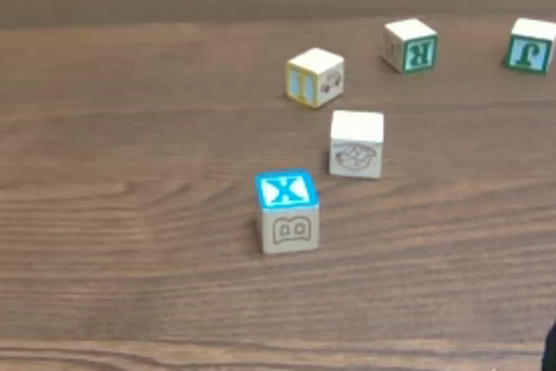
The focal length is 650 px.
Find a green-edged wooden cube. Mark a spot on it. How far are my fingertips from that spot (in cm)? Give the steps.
Where the fingertips would meet: pixel (194, 332), depth ≈ 9.5 cm
Green-edged wooden cube: pixel (530, 51), depth ≈ 49.2 cm
Ahead = object depth - fingertip depth = 49.2 - 9.5 = 39.7 cm
Right of the fingertips ≈ 25.1 cm
Down from the fingertips ≈ -7.2 cm
Total distance = √(ahead² + right² + down²) = √(39.7² + 25.1² + (-7.2)²) = 47.5 cm
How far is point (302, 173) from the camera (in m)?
0.356
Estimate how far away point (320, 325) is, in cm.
30.4
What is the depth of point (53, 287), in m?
0.338
